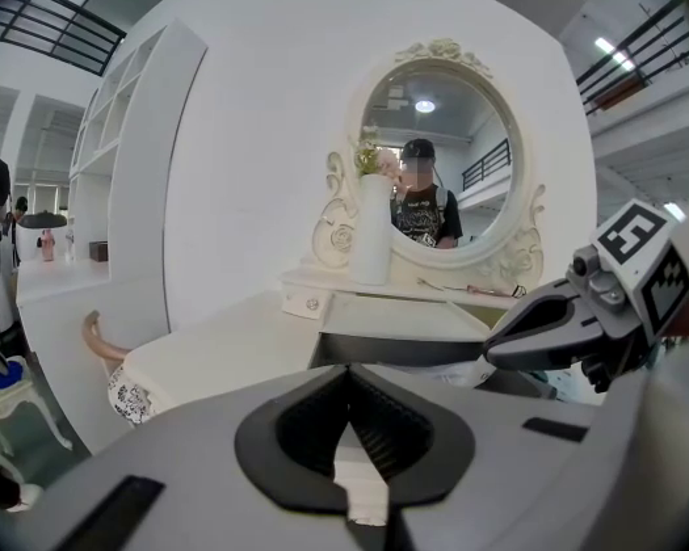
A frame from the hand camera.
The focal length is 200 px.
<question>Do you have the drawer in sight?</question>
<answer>yep</answer>
